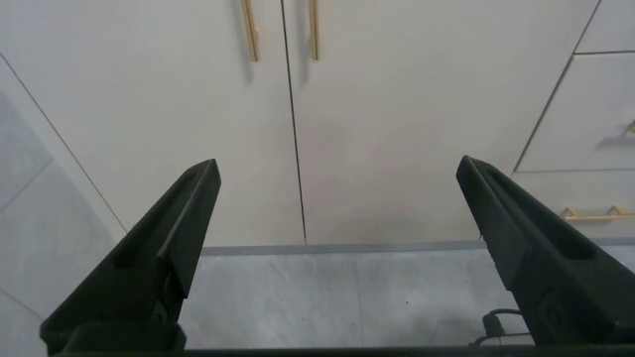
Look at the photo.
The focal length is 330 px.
Query: Which is the far one, point [458, 311] or point [440, 114]?
Result: point [458, 311]
Query: Please tell me the depth of point [181, 133] as seen from the camera. Report lengths in centimeters.
Result: 51.6
Query: Now find how far point [181, 133] is from point [458, 311]. Report lengths in centimeters.
Result: 67.1
Query: How far off is point [370, 220] from point [440, 114], in centimeters?
Result: 26.1
Query: What's the z-distance of point [258, 193] from the camera, in centimeters?
Result: 60.9
Query: Give me the range from the camera to point [303, 142]. Report lengths in centimeters.
Result: 53.1
Query: I'd like the distance from the camera to point [244, 297]. Report lengths in centimeters.
Result: 74.5
Query: What distance separates point [370, 220] from the camera, in centimeters?
Result: 66.6
